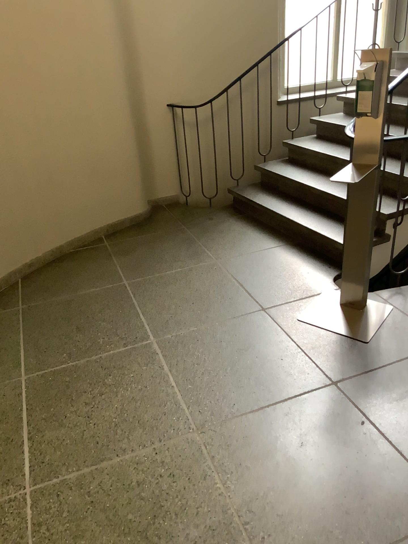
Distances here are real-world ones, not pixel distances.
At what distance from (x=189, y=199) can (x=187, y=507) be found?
327 centimetres

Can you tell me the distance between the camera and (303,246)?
3.39 m

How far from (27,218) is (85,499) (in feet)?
7.04

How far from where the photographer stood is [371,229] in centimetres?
253

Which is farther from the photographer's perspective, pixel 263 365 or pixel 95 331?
pixel 95 331

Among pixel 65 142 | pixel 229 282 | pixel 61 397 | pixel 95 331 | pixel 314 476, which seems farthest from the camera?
pixel 65 142

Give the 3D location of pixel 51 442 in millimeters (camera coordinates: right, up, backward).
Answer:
(-634, -733, -1880)

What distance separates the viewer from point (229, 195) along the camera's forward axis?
4.48 metres

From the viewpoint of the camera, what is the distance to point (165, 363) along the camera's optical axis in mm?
2291

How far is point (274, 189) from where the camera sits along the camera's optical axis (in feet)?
13.8

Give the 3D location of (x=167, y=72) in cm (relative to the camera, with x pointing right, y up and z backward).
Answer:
(-31, 170, -396)

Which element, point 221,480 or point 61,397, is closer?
point 221,480

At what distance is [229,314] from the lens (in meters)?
2.64

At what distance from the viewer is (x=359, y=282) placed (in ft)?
8.44

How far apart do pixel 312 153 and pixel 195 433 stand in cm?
293

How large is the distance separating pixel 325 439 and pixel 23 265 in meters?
2.41

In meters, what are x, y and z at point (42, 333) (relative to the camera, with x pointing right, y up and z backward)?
(-0.92, -0.39, -2.59)

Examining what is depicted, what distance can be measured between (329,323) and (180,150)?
247 cm

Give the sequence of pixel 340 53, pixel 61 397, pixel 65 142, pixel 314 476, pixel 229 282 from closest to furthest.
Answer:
1. pixel 314 476
2. pixel 61 397
3. pixel 229 282
4. pixel 65 142
5. pixel 340 53

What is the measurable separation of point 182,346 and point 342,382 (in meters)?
0.83

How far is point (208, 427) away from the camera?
1.89m

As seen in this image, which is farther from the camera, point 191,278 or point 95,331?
point 191,278

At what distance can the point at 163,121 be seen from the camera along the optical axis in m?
4.13
